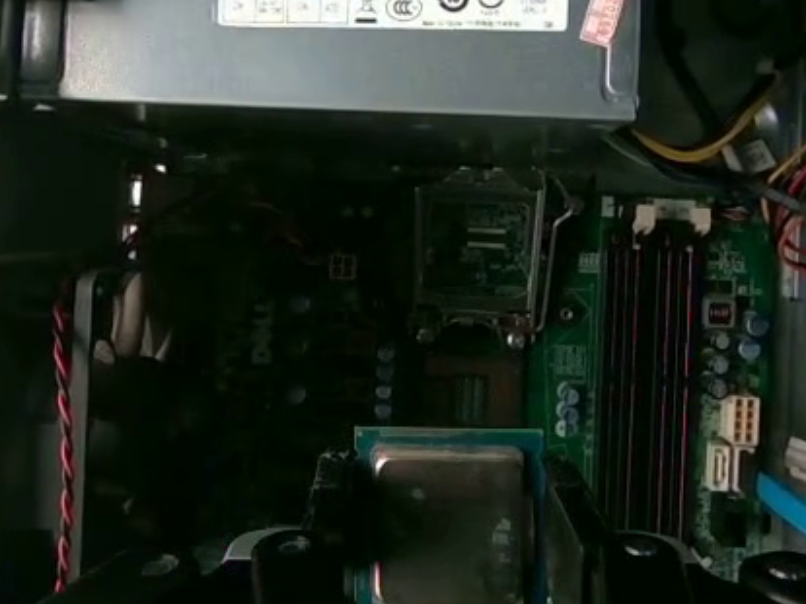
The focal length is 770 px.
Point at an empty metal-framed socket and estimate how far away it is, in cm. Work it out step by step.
Position in the image: (479, 258)
Edge pixels: (416, 244), (541, 247)
Size in pixels = sqrt((541 - 416)^2 + (247 - 244)^2) = 125 px
Physical size ≈ 4.9 cm
Distance = focal length * physical size / size in pixels = 770 * 4.9 / 125 = 30.2 cm
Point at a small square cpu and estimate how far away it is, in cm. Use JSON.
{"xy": [448, 519], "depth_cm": 15.1}
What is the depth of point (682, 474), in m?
0.298
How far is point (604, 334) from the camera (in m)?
0.300
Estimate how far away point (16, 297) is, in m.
0.178
